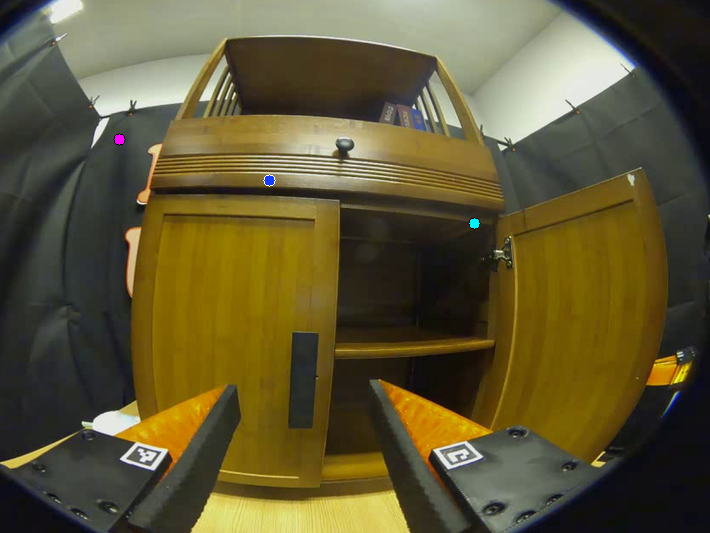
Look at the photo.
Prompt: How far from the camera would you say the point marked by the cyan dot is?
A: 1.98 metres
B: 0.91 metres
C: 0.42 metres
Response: C

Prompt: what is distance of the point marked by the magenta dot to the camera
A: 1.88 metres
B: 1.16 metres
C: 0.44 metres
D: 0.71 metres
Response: D

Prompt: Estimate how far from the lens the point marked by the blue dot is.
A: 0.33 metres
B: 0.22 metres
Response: A

